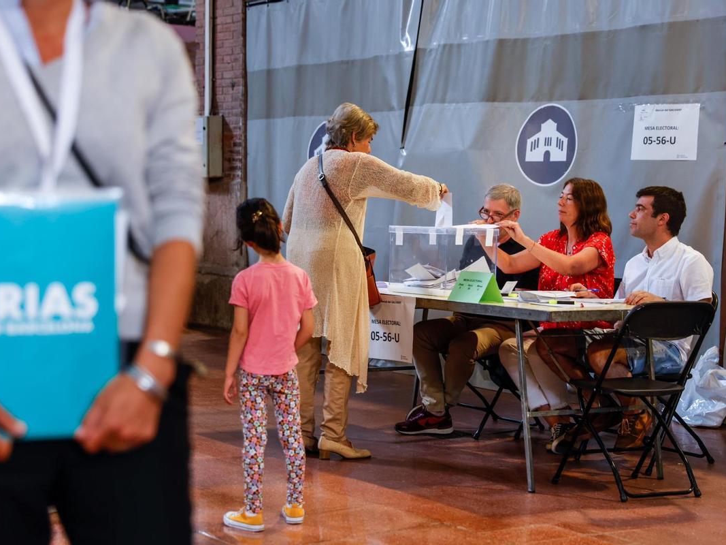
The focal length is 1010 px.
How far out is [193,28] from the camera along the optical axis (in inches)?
608

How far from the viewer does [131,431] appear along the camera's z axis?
1317 mm

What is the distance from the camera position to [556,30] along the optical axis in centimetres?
763

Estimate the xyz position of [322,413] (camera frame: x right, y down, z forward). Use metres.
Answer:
(-0.27, 0.94, 6.76)

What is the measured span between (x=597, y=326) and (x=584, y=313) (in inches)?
28.9

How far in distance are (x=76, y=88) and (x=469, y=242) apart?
15.4ft

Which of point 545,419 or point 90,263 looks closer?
point 90,263

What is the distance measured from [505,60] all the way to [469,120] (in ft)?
1.84

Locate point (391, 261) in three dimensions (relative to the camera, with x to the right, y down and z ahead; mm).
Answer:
(179, -70, 6337)

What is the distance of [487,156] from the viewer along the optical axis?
8100 mm

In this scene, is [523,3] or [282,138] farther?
[282,138]

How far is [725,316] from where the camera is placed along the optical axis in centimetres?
683

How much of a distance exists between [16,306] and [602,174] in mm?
6475

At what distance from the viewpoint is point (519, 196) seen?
637cm

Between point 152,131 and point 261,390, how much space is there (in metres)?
2.88

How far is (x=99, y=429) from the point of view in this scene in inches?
51.3

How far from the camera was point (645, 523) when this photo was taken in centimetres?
443

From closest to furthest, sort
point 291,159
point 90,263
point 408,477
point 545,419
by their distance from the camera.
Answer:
point 90,263
point 408,477
point 545,419
point 291,159

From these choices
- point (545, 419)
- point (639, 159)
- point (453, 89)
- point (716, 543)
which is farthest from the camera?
point (453, 89)

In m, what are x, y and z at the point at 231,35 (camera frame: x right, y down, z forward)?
(-1.41, -2.54, 10.88)

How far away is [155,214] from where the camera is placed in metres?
1.42

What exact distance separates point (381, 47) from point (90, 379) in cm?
805

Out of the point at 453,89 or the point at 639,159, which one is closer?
the point at 639,159
